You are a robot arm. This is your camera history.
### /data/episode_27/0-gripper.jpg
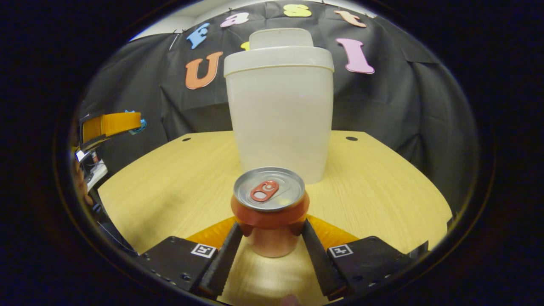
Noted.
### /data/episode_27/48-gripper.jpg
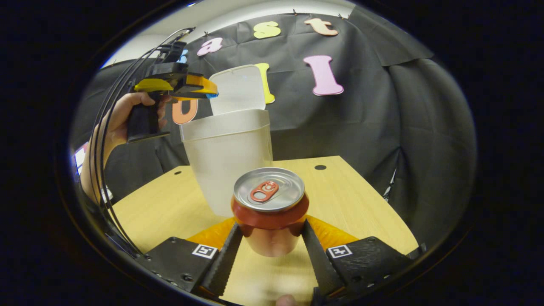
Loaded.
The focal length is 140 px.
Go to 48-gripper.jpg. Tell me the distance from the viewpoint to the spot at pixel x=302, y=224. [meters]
0.105
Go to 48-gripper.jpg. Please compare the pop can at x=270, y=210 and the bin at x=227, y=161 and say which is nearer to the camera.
pop can
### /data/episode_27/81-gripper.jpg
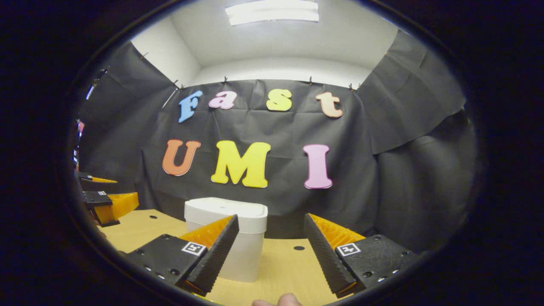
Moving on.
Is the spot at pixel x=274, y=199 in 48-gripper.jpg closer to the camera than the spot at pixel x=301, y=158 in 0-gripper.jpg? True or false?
true
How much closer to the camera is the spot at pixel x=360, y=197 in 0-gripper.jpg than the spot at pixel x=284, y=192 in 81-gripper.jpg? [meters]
0.529
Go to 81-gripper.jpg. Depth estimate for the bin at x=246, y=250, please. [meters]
0.239
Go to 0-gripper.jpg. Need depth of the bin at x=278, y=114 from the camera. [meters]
0.219
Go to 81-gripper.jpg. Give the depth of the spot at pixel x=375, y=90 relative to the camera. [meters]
0.645
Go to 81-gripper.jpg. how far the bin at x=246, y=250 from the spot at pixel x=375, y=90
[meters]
1.185
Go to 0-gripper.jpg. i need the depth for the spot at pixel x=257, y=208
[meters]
0.085
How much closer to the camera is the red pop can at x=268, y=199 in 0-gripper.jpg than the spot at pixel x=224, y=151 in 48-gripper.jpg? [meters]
0.180
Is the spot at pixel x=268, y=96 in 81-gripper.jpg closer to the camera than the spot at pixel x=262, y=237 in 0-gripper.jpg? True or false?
false
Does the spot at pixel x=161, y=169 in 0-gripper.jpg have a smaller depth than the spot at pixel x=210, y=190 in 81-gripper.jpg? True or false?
true
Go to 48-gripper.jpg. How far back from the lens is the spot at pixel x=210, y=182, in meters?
0.306
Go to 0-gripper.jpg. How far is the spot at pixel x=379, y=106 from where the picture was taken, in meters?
0.516
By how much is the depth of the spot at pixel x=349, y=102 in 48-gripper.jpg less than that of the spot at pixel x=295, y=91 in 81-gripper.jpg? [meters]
0.428
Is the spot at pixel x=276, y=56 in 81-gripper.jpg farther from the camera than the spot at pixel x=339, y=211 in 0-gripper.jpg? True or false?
true
